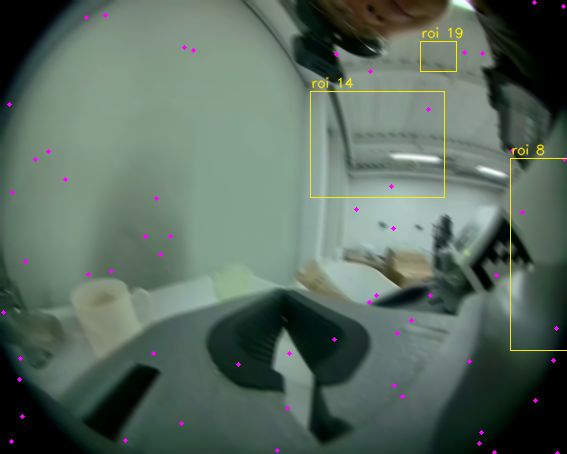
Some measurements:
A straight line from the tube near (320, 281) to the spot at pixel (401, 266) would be 2.02 metres long.
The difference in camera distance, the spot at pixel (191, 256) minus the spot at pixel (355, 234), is -3.44 metres.
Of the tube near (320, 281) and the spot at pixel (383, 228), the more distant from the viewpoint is the spot at pixel (383, 228).
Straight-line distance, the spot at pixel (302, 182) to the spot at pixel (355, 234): 3.42 metres.
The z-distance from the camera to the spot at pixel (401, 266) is 1.41 metres.
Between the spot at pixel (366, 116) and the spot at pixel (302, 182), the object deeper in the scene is the spot at pixel (366, 116).
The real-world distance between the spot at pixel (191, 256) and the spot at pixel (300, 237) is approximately 0.97 metres.
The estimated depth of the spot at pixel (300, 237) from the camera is 1.24 metres.
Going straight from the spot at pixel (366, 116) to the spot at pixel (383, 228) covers 3.03 metres.
